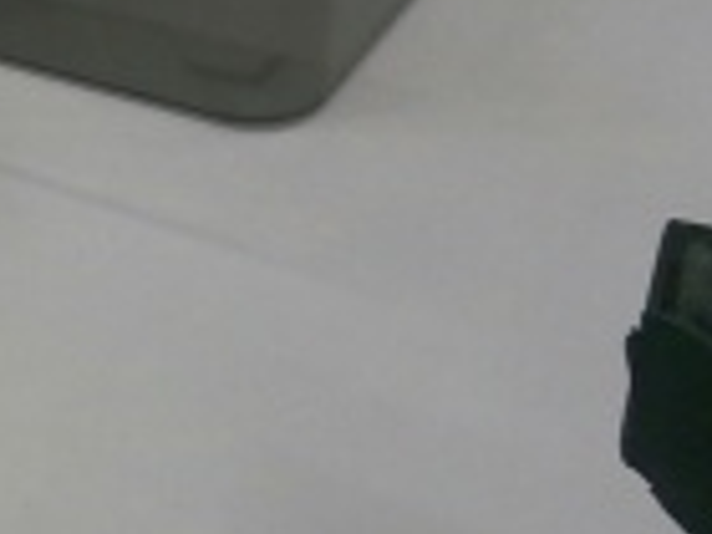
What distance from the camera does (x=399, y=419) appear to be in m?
0.212

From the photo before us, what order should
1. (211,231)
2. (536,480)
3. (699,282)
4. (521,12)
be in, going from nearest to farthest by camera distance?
(699,282) < (536,480) < (211,231) < (521,12)

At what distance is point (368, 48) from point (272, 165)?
0.058 m

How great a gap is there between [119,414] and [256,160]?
0.086 meters

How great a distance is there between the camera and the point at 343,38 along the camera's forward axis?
0.284m

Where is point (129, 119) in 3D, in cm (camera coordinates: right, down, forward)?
(-5.8, -3.8, 28.1)

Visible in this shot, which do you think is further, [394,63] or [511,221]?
[394,63]

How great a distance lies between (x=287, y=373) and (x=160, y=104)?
101 mm

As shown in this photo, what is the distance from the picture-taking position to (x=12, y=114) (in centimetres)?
27.9

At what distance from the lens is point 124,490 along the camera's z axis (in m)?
0.193

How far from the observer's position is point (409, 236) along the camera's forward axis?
0.253 m

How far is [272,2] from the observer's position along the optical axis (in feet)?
0.846

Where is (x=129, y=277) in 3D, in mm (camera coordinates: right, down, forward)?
(-49, 2, 235)

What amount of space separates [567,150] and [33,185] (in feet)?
0.420

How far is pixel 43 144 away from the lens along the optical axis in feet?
0.883

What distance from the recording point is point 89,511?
18.9cm

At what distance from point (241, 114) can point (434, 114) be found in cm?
4.9

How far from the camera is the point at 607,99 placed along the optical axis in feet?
0.985

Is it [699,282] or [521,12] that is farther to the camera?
[521,12]

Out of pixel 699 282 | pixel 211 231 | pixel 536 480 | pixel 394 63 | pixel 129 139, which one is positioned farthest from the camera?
pixel 394 63

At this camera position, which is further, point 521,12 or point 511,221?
point 521,12

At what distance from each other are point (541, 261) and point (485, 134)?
4.8cm

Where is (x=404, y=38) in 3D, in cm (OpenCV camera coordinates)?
(1.2, -6.4, 32.0)
